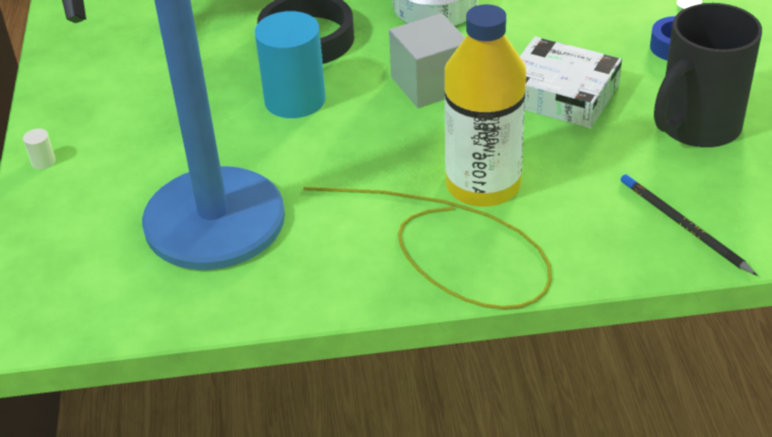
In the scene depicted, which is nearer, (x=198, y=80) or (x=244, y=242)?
(x=198, y=80)

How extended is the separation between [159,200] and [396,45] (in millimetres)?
257

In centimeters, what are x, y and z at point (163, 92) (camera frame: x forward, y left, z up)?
(110.1, 20.6, 11.7)

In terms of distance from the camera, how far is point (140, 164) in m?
1.026

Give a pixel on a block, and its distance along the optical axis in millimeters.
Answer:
[422, 57], 1032 millimeters

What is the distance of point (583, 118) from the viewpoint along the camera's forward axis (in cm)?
103.2

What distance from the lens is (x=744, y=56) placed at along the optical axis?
95.1cm

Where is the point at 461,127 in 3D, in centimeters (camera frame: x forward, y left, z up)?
(92.1, -5.8, 7.0)

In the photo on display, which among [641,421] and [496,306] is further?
[641,421]

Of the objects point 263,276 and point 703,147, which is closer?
point 263,276

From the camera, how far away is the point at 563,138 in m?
1.027

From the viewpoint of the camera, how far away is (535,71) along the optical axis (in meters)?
1.052

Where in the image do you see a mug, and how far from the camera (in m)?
(708, 75), 0.961 m

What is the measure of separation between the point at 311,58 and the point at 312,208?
142 millimetres

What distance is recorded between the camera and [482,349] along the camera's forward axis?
2094mm

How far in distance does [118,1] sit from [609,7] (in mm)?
497

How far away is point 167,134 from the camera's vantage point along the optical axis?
1.055 m

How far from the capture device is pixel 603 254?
92.2cm

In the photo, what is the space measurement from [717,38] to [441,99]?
245 mm
